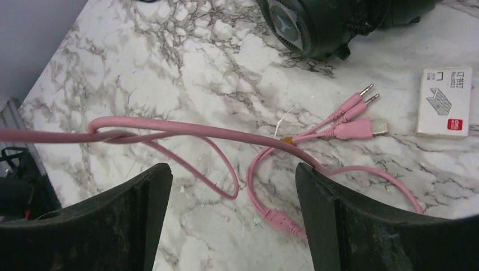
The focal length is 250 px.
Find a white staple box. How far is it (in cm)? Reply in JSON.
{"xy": [446, 101], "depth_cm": 18.5}
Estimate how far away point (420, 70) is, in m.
0.213
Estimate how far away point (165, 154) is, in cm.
31.6
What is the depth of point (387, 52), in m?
0.228
